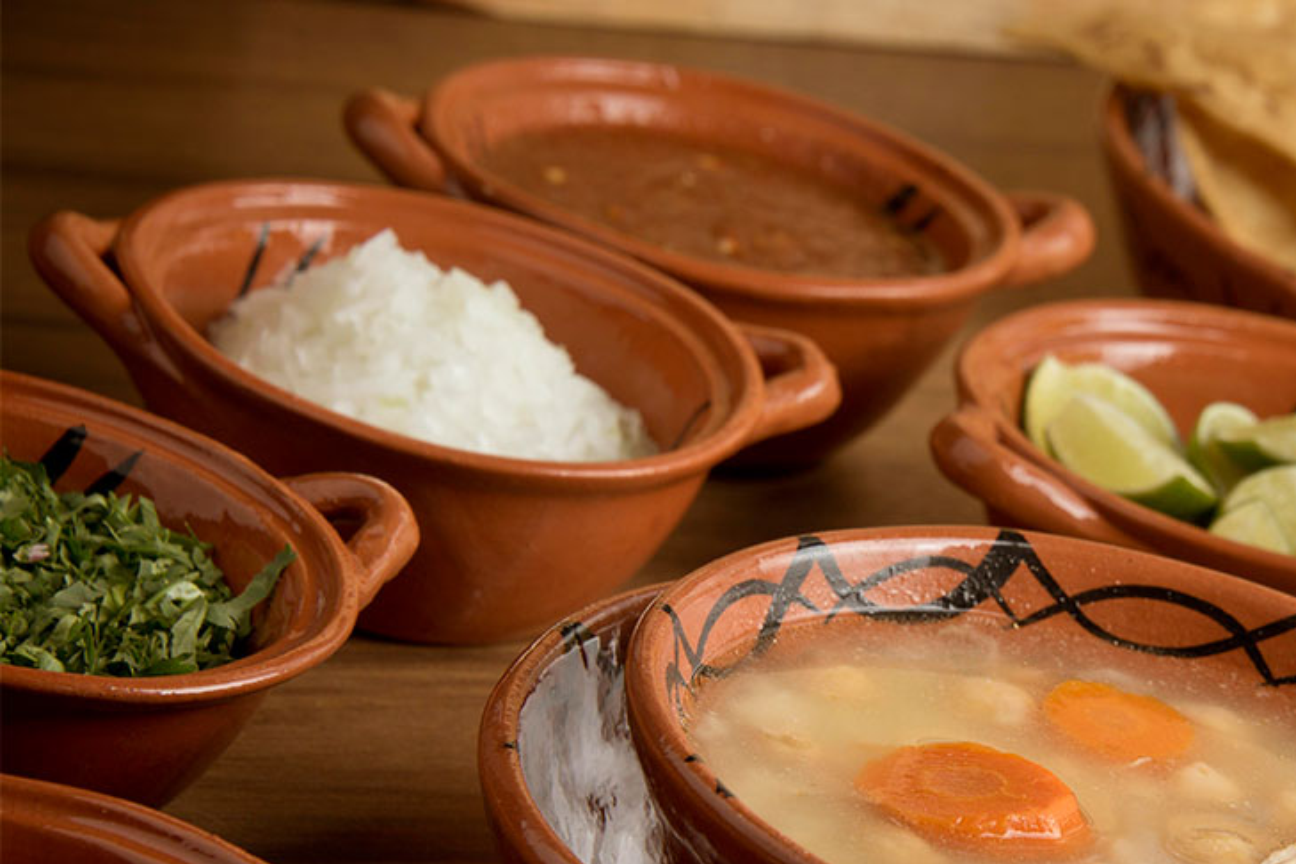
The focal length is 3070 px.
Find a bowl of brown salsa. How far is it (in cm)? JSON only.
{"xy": [738, 205], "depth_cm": 73.9}
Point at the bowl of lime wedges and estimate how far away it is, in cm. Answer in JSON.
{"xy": [1275, 457], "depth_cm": 66.9}
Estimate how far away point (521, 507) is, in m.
0.583
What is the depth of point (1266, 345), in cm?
71.1
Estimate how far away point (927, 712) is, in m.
0.523
